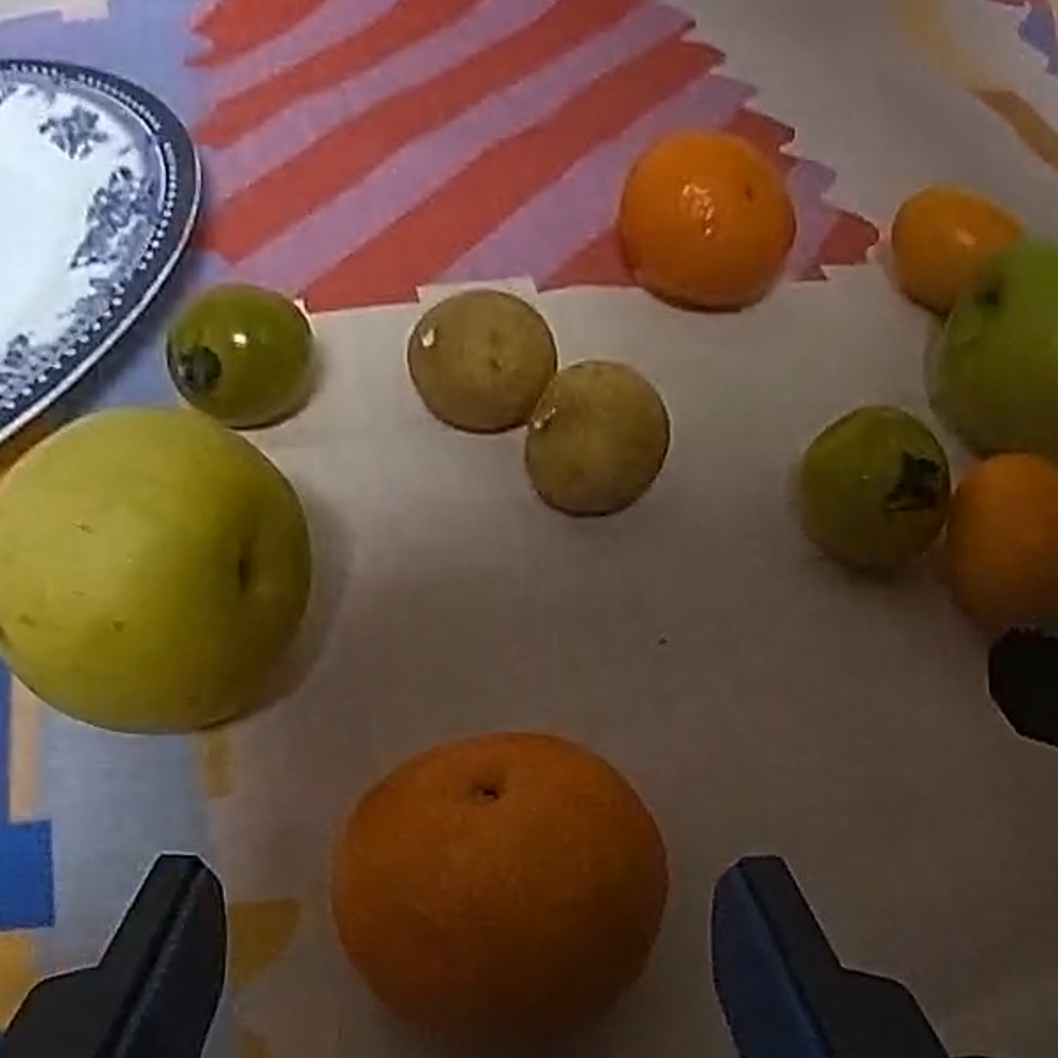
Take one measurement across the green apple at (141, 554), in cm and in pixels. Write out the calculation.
Physical span ≈ 4.6 cm
Edges: (141, 408), (141, 730)
Apparent span = 730 - 408 = 322 px
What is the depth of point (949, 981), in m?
0.148
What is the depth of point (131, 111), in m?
0.269
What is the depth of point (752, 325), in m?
0.241
